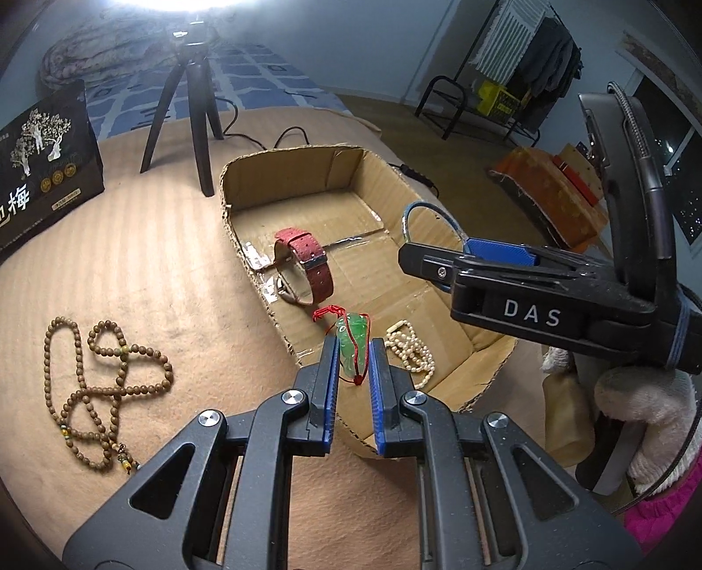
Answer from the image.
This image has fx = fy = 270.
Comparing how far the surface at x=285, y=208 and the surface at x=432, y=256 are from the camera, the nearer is the surface at x=432, y=256.
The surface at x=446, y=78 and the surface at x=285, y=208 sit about 174.1 cm from each other.
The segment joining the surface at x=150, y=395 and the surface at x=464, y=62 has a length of 195.3 cm.
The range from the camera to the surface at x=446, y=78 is 132.6 cm.
